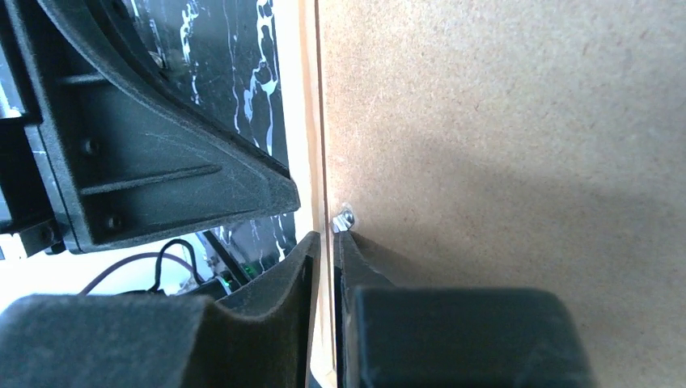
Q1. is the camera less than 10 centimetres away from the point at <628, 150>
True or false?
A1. True.

